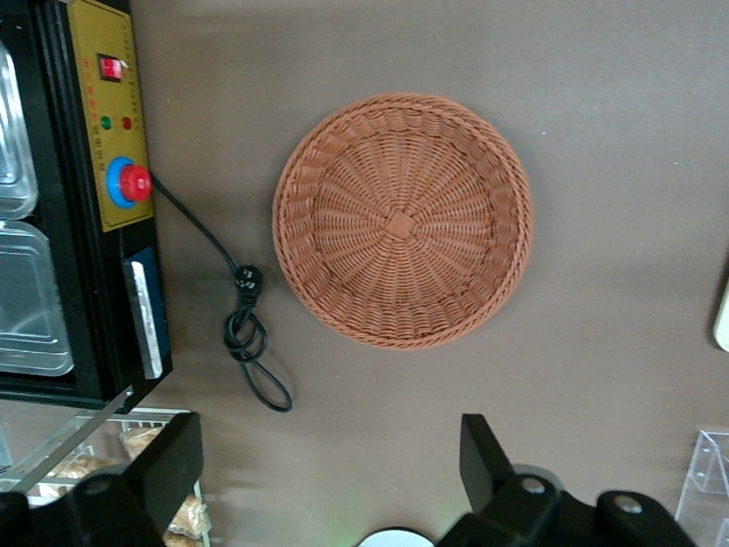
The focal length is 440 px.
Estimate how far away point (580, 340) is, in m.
0.572
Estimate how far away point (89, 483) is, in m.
0.109
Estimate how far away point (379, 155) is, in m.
0.513
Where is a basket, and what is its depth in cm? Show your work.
Position in the image: (403, 199)
Edge pixels: (273, 221), (531, 221)
Span in pixels = 531 − 273 = 258 px
Actual span ≈ 28.9 cm
Distance from the camera = focal length × actual span ÷ span in pixels = 440 × 28.9 ÷ 258 = 49.3 cm
